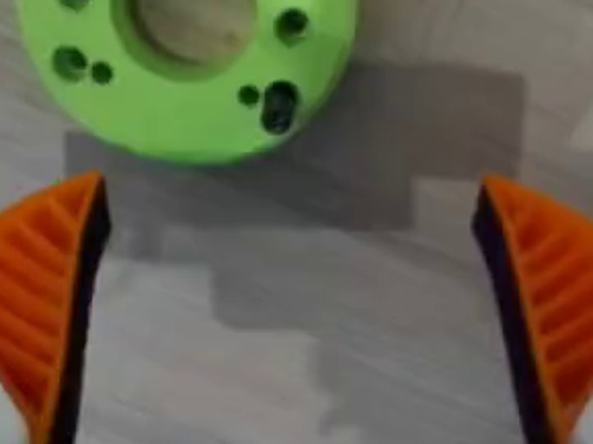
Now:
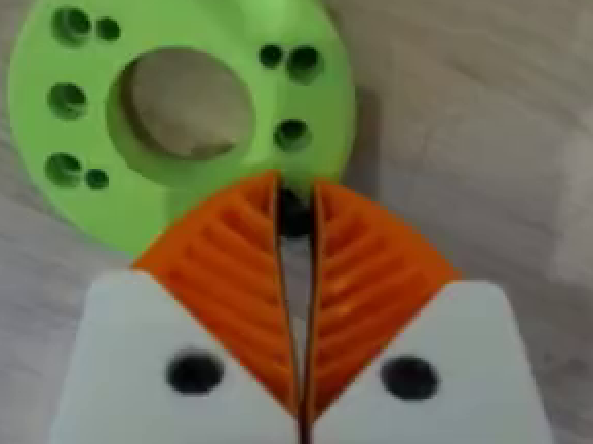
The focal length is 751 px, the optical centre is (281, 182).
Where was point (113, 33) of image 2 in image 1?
out of view
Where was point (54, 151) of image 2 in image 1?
[59, 43]
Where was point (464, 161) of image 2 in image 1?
[470, 44]
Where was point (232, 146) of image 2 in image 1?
[236, 38]
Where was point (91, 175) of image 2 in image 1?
[96, 69]
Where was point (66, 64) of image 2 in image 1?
out of view
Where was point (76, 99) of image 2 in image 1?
out of view
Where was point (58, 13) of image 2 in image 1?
out of view
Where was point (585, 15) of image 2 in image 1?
out of view
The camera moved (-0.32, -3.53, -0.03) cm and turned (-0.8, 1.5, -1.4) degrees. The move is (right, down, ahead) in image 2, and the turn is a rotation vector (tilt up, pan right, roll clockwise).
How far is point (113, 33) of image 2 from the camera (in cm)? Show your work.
In image 1: out of view, so can't triangulate
Depth by eye ≈ 19.0 cm
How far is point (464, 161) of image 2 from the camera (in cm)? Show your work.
In image 1: (470, 44)
Lens distortion: small
Corrected for the turn = (470, 44) rotated by (0.8, -1.5, 1.4) degrees = (453, 38)
Disparity in y = 38 - 161 = -123 px
Pixels from centre = 38 - 182 = -144 px
Depth = (focal length * move down - pixels from centre * move ahead) / disparity = (751 * (-3.53) - (-144) * (-0.03)) / (-123) = (-2651.03 - 4.32) / (-123) = -2655.35 / (-123) = 21.6 cm
